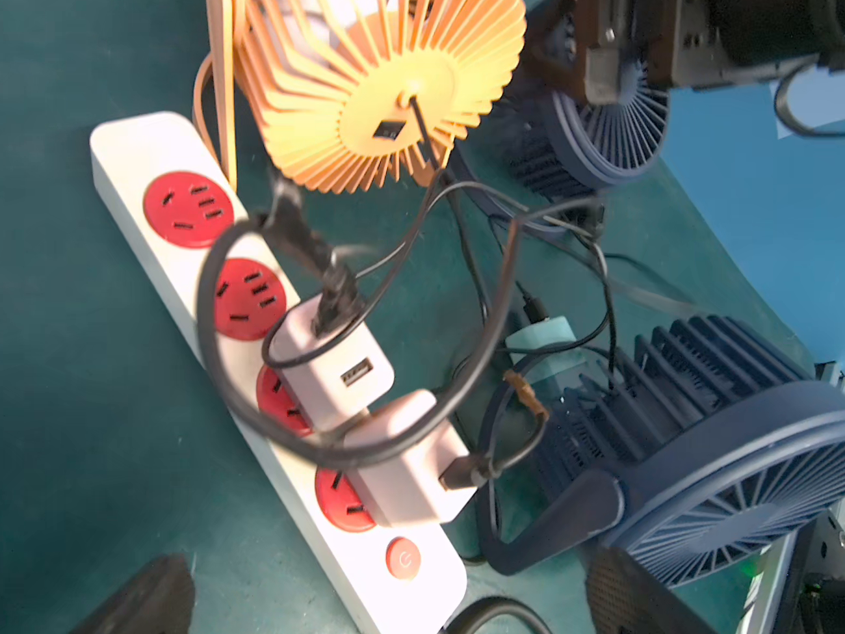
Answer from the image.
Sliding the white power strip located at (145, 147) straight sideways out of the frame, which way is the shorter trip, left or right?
left
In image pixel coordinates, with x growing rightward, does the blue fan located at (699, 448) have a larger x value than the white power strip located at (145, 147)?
yes
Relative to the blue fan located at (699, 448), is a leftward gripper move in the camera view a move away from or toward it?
away from
